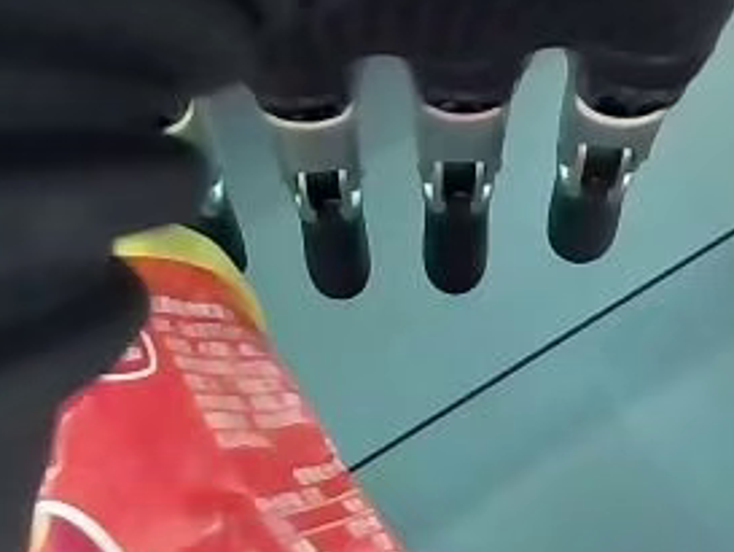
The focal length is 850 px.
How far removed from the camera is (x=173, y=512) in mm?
95

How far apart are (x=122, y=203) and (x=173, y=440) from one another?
0.046 m

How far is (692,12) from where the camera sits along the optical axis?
73 millimetres

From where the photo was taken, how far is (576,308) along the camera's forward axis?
0.317 m

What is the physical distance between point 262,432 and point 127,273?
0.041 m

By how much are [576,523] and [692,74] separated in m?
0.209

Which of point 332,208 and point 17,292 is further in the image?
point 332,208

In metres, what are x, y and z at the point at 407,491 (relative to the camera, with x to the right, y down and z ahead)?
(0.014, 0.075, 0.289)

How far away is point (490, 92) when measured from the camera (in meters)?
0.124

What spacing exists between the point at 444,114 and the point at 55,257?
9.2cm

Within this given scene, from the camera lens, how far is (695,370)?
0.306 metres

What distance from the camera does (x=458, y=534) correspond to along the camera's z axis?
0.926 feet

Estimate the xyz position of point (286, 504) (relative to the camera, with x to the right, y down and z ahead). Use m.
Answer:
(-0.009, 0.027, 0.098)

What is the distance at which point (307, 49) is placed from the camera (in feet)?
0.258

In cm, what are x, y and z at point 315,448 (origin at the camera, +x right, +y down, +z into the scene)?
(-0.7, 2.2, 10.7)

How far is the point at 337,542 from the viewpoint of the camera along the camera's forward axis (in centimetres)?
9.6

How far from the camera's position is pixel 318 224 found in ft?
0.560

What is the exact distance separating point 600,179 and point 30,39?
0.105 metres
